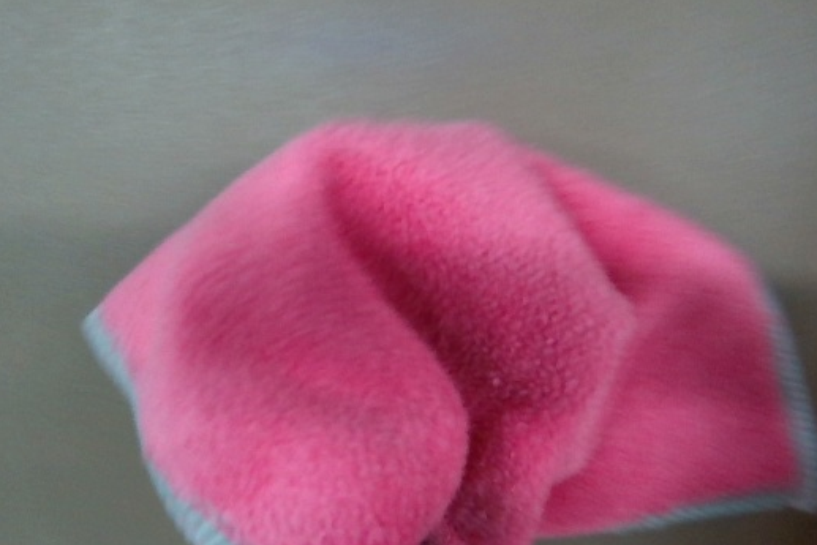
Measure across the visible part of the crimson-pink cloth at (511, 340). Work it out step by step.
Physical span ≈ 14.5 cm
Endpoints: (156, 485), (731, 251)
Apparent span = √((731 − 156)² + (485 − 251)²) = 621 px
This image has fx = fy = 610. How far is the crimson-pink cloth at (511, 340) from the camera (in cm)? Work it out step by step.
Distance from the camera = focal length × physical span ÷ apparent span = 610 × 14.5 ÷ 621 = 14.2 cm
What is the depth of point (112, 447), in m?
0.177
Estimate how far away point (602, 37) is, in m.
0.151
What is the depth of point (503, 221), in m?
0.139
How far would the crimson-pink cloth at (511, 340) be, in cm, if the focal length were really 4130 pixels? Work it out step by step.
Distance from the camera = focal length × physical span ÷ apparent span = 4130 × 14.5 ÷ 621 = 96.4 cm
